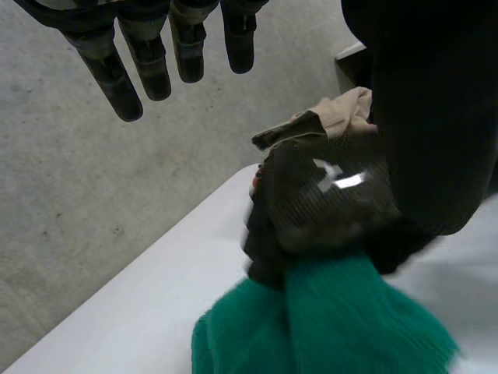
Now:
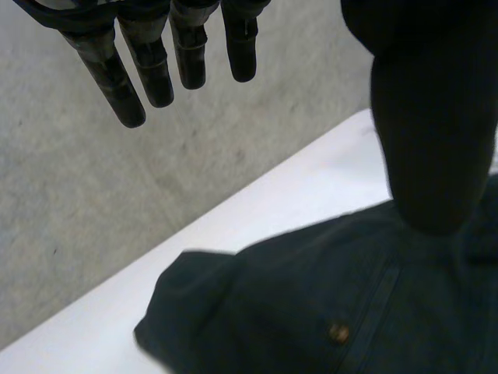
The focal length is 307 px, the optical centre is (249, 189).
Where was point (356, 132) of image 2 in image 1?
[238, 193]
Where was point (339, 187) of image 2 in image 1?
[219, 261]
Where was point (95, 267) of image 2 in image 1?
out of view
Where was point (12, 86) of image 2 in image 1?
out of view
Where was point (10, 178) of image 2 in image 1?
out of view
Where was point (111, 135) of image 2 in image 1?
out of view
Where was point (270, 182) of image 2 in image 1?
[154, 257]
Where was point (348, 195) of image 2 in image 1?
[227, 271]
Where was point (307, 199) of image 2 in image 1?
[188, 279]
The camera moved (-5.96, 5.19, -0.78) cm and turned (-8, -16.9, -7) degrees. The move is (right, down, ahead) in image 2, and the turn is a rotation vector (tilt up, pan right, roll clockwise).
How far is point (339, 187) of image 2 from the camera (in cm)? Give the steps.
Match in image 1: (219, 261)
Lens distortion: small
Without the rotation = (219, 261) rotated by (8, 16.9, 7) degrees = (304, 219)
Shift in x = 304 - 339 = -35 px
Pixels from centre = 304 - 249 = 55 px
Depth = (focal length × move right - pixels from centre × move ahead) / shift = (307 × (-5.96) - 55 × (-0.78)) / (-35) = (-1829.72 - (-42.9)) / (-35) = -1786.82 / (-35) = 51.1 cm
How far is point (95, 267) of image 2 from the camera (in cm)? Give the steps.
Match in image 1: out of view, so can't triangulate
Depth by eye ≈ 58.6 cm
